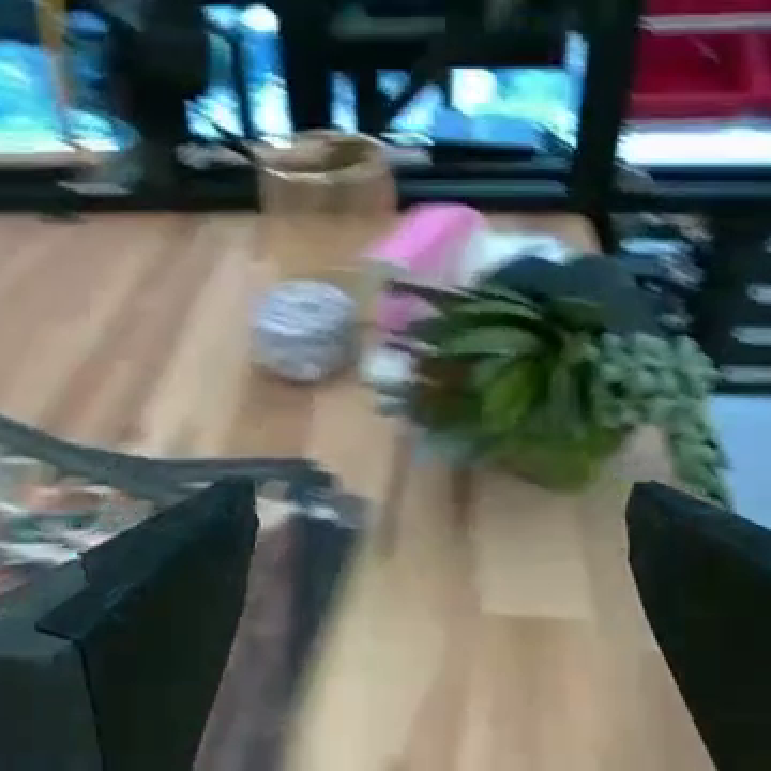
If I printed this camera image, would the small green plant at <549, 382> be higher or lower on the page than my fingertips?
higher
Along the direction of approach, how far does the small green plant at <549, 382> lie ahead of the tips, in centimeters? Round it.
20 centimetres
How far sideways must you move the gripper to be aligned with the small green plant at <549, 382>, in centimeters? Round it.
right 6 centimetres
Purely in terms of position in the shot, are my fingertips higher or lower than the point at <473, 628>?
higher
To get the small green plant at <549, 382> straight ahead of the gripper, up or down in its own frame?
down
